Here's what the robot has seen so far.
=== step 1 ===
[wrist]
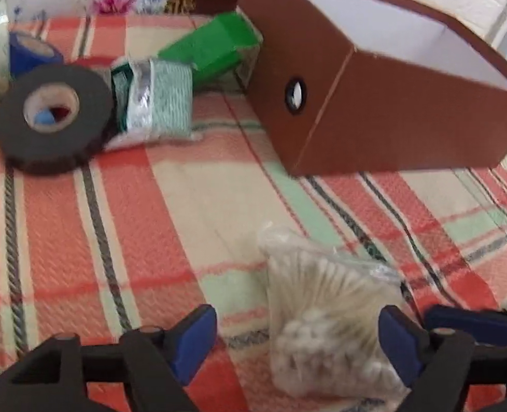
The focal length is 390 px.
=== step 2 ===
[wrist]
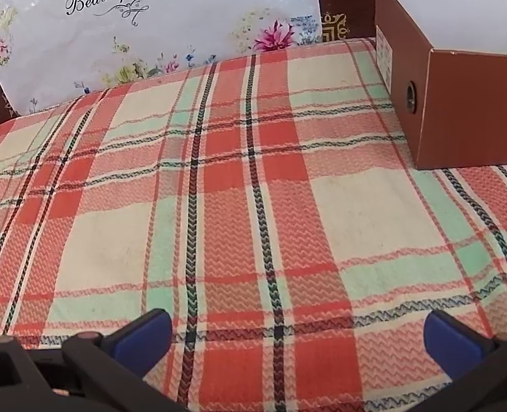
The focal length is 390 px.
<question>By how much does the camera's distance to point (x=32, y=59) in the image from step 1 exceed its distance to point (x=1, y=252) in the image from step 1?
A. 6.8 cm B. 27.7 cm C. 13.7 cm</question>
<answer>A</answer>
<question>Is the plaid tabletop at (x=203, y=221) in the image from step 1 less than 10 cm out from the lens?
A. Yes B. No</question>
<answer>B</answer>
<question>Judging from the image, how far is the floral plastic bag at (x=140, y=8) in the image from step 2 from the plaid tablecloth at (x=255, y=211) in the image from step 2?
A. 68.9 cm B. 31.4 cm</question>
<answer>B</answer>
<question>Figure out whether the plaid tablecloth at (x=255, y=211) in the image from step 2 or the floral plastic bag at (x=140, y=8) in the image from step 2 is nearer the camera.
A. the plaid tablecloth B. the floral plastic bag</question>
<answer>A</answer>
